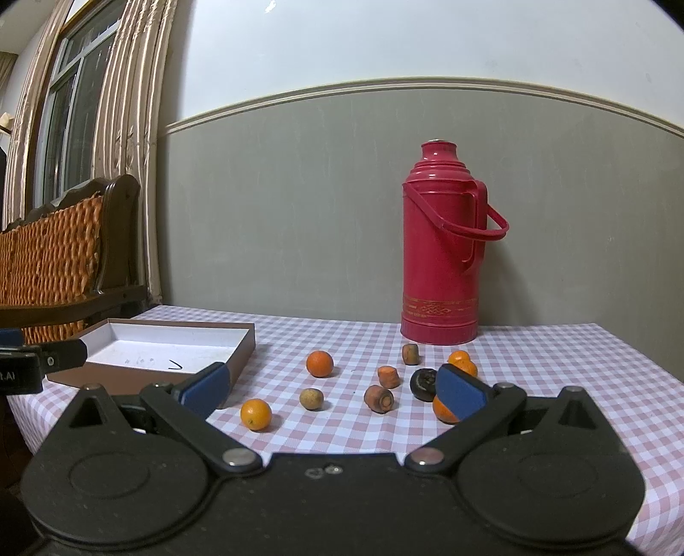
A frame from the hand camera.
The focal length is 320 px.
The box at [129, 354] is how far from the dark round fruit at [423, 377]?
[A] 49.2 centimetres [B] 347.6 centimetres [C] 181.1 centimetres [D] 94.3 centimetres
[A] 49.2 centimetres
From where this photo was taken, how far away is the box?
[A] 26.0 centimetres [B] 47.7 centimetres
[B] 47.7 centimetres
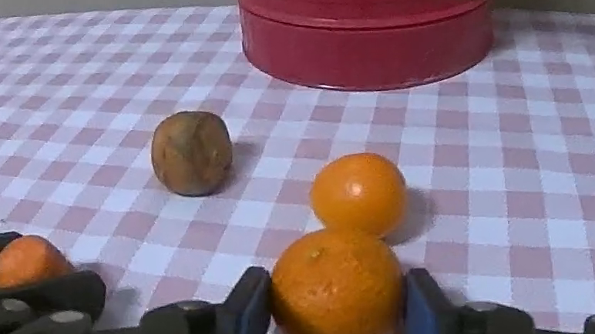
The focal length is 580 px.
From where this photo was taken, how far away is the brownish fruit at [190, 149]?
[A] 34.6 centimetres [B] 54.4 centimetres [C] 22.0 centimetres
[C] 22.0 centimetres
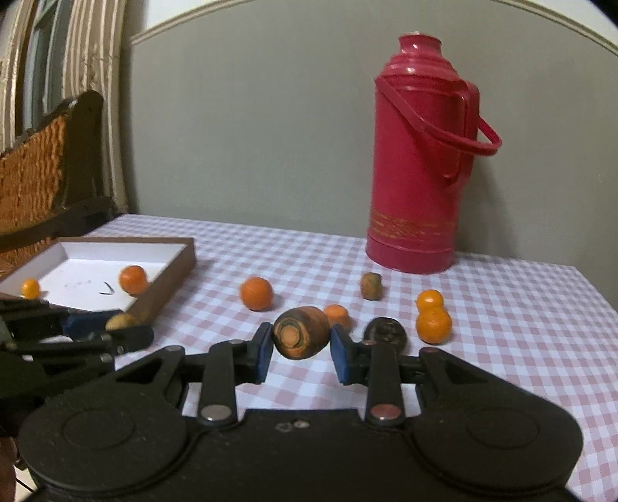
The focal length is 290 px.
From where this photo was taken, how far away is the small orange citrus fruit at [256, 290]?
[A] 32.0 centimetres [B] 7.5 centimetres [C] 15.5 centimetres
[A] 32.0 centimetres
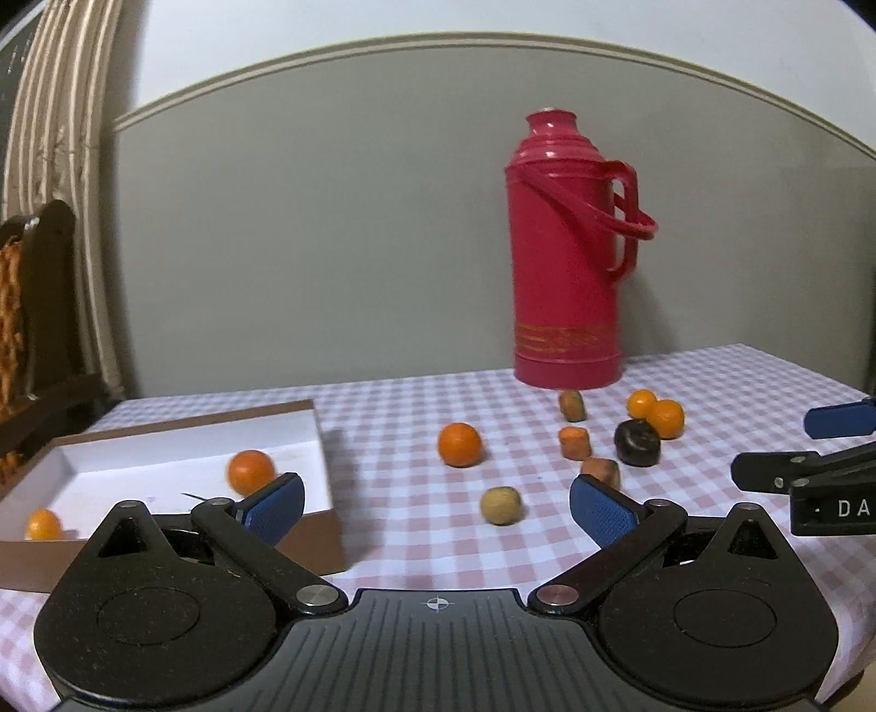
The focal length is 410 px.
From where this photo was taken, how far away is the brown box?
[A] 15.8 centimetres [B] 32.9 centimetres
[B] 32.9 centimetres
